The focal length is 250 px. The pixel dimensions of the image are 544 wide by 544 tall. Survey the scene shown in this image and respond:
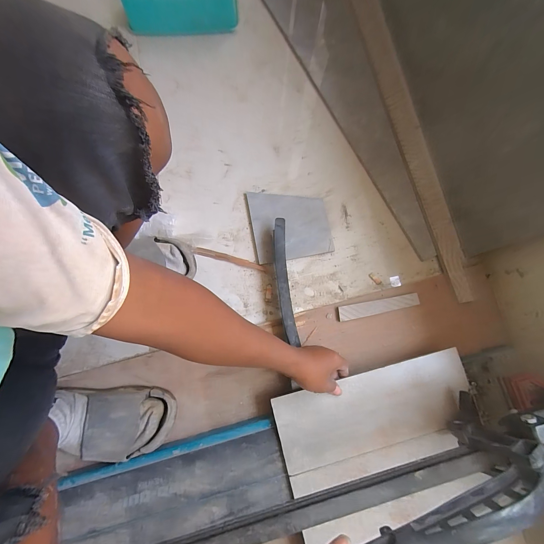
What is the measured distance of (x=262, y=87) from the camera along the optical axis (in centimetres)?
59.7

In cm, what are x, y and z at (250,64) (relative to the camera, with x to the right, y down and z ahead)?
(-5.3, -50.1, 61.4)

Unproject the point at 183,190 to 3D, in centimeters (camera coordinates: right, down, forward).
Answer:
(-18.9, -17.4, 54.2)

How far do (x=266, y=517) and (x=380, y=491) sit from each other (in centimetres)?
15.2

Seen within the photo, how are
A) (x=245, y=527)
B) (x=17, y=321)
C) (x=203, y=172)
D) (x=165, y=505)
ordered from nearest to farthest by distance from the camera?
(x=17, y=321), (x=245, y=527), (x=165, y=505), (x=203, y=172)

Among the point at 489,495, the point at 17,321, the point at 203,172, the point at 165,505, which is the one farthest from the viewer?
the point at 203,172

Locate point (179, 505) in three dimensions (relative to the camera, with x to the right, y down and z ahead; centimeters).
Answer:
(-14.9, 37.6, 40.8)

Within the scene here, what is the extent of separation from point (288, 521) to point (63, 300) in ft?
1.214

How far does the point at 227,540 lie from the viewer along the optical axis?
315 mm

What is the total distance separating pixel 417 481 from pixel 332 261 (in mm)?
361

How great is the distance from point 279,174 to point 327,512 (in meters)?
0.575

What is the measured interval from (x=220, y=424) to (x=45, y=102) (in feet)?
1.612

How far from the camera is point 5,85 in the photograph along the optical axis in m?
0.132

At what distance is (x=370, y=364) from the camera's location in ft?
1.605

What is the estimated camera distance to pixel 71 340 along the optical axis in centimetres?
48.8

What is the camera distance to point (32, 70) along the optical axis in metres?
0.131

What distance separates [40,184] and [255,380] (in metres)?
0.424

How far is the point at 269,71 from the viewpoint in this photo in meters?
0.602

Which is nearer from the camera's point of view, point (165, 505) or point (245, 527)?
point (245, 527)

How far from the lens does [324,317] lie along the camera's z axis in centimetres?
50.0

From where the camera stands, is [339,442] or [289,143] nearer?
[339,442]

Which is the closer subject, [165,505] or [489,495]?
[489,495]

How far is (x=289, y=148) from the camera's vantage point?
22.35 inches
